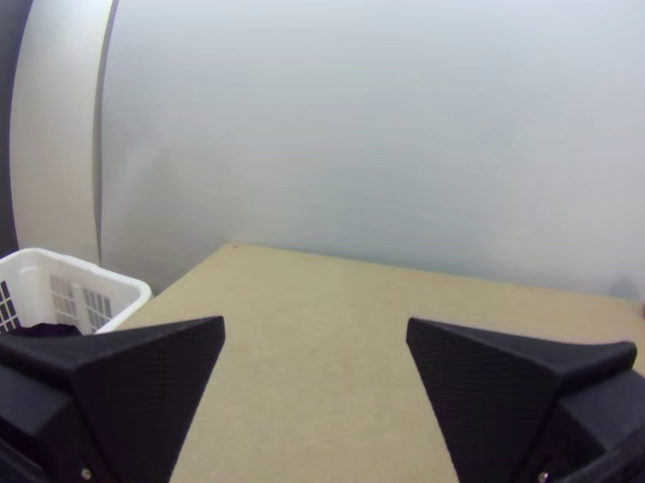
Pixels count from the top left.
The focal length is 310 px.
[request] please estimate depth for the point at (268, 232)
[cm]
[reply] 58.9 cm
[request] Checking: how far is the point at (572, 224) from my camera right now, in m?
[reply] 0.521 m
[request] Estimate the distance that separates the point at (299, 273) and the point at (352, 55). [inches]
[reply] 15.1 in
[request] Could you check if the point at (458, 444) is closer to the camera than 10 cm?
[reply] Yep
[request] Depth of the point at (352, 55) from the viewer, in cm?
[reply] 47.0 cm
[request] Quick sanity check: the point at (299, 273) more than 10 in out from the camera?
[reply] Yep
